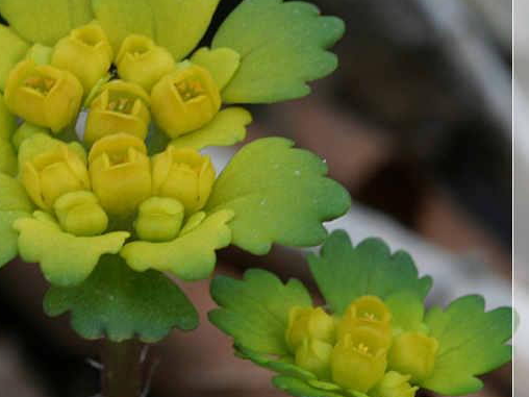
In terms of depth, which comes first from the camera: the spot at (359,41) or the small yellow flower cluster at (115,134)?
small yellow flower cluster at (115,134)
Please tell me whether the spot at (468,158) or the rosette of leaves at (106,126) is farther from the camera.
spot at (468,158)
Camera distance of the spot at (419,102), in centimeters? Number only.
18.6
What's the depth to the spot at (380,385), in centimeters? Number only.
9.5
how far is the small yellow flower cluster at (115,134) from the rosette of leaves at (106,126) in real life
I need it in centimeters. Number only.
0.1
